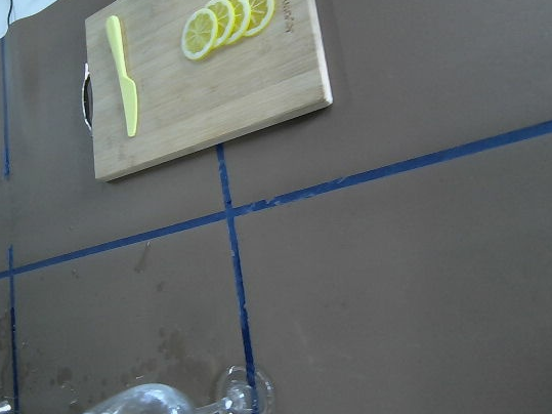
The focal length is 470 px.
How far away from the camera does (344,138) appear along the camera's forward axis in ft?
1.56

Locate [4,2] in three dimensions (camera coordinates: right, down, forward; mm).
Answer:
(-578, -436, 995)

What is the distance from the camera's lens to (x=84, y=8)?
0.69 metres

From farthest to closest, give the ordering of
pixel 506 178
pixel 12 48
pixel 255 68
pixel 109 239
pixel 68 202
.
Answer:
pixel 12 48 → pixel 68 202 → pixel 109 239 → pixel 255 68 → pixel 506 178

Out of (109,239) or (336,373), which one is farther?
(109,239)

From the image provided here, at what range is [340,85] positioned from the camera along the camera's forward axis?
484 millimetres

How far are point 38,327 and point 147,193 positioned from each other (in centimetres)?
26.7

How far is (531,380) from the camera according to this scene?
0.38 m

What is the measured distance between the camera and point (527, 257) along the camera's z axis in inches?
15.25

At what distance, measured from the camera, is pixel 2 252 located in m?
0.72

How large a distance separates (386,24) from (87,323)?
50.6cm

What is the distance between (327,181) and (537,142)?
184mm

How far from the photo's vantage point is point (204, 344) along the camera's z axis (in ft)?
1.71

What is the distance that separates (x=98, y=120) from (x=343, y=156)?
34.5 centimetres

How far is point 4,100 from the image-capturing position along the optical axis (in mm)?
766

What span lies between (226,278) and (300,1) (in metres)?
0.30

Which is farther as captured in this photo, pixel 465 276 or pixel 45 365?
pixel 45 365

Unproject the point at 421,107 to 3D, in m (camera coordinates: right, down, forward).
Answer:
(0.134, -0.092, 0.443)

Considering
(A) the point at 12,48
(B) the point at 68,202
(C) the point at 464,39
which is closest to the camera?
(C) the point at 464,39

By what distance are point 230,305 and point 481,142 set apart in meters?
0.29

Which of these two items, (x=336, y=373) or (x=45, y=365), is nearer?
(x=336, y=373)

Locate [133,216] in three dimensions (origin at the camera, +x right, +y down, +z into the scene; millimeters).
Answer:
(-181, 12, 597)

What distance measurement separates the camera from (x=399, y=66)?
1.502ft
